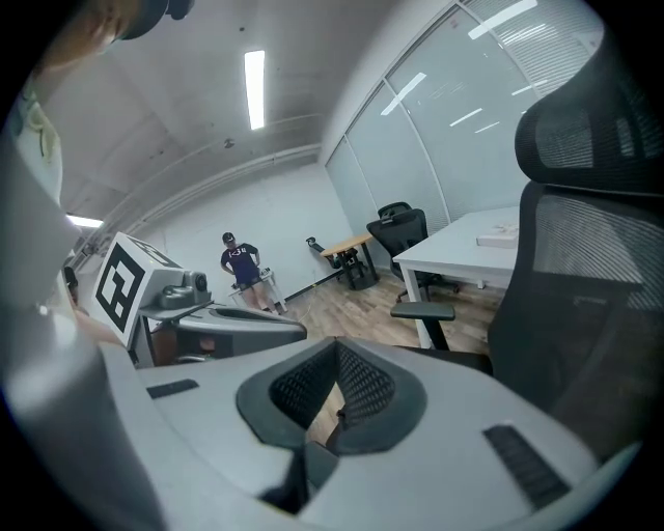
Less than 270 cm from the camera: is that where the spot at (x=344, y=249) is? yes
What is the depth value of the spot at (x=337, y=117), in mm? 1949
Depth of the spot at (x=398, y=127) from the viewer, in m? 1.28
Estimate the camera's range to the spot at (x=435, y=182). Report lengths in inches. 51
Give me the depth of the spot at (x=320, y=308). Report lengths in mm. 2330
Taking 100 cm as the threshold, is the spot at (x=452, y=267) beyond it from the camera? no
